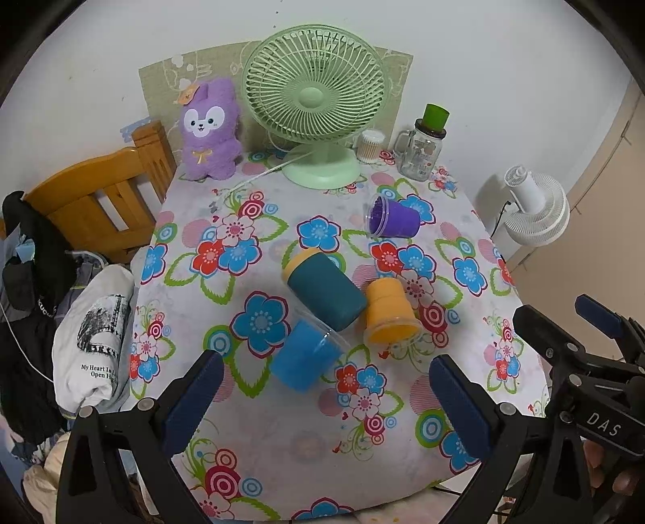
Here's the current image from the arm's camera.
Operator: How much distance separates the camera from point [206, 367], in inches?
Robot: Around 3.7 inches.
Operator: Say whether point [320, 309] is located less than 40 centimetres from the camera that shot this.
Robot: yes
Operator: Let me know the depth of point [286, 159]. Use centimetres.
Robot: Around 50.7 centimetres.
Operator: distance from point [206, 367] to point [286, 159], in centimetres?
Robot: ~51.8 centimetres
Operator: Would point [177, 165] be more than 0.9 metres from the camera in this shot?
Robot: no
